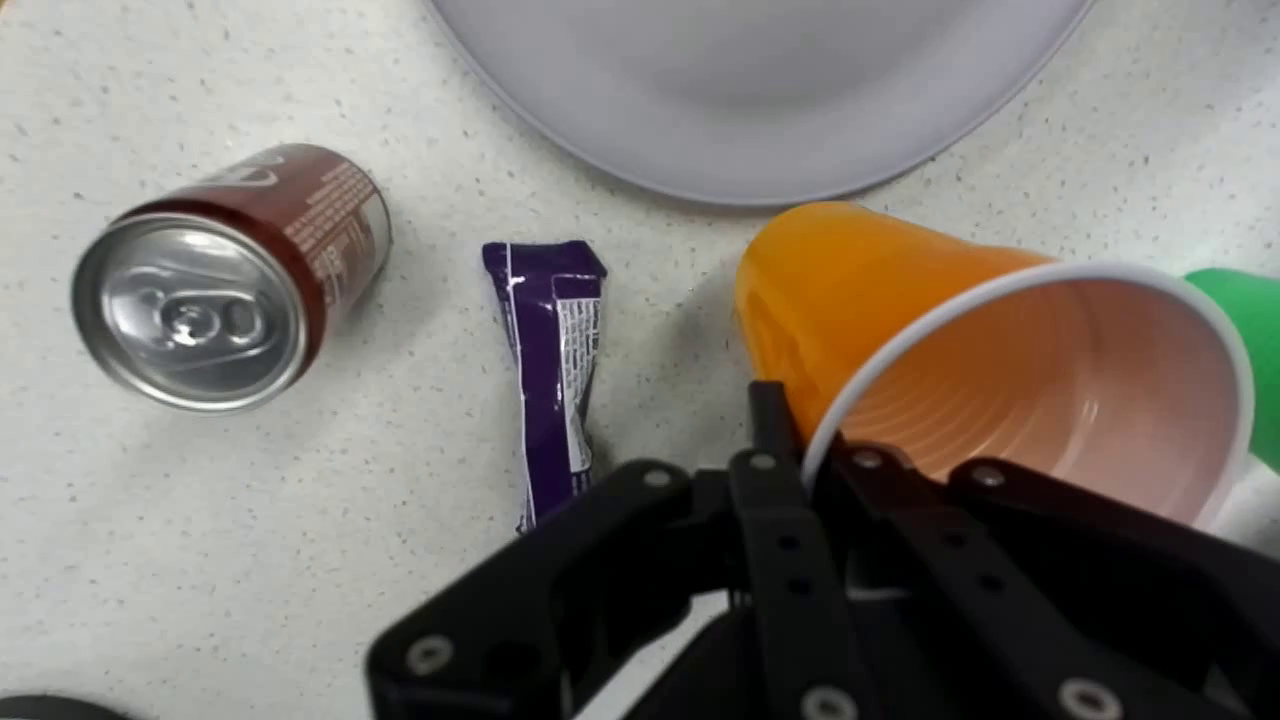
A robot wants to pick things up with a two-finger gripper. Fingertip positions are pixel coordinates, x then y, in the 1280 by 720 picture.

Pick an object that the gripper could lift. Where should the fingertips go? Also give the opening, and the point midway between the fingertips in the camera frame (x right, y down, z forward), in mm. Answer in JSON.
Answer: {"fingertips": [[126, 170], [344, 377]], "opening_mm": 78, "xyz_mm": [-115, -20, 208]}

